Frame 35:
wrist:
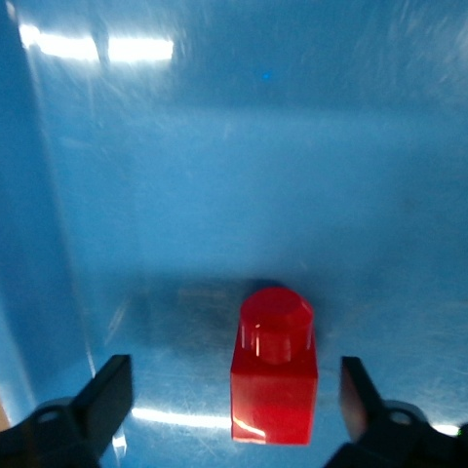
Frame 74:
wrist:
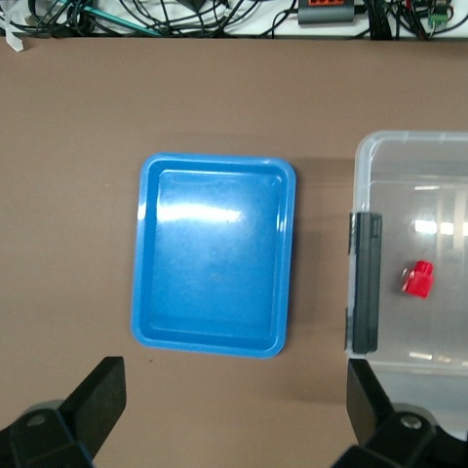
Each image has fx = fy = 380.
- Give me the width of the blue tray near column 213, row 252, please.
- About 10.5 inches
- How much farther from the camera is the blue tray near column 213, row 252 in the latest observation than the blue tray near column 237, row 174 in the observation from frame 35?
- 21.0 inches
